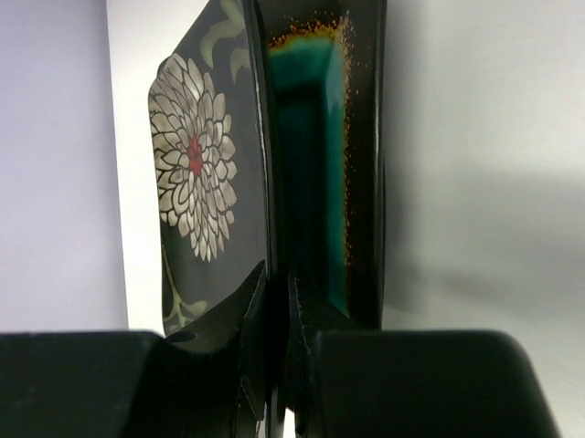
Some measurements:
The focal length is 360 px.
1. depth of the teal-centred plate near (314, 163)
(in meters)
The depth is 0.159 meters.
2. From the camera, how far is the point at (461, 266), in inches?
Somewhere near 5.6 inches.
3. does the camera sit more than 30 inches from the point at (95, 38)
no
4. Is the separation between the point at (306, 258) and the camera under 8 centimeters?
no
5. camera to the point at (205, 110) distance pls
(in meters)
About 0.193 meters.
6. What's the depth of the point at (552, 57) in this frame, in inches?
It's roughly 4.5 inches from the lens.
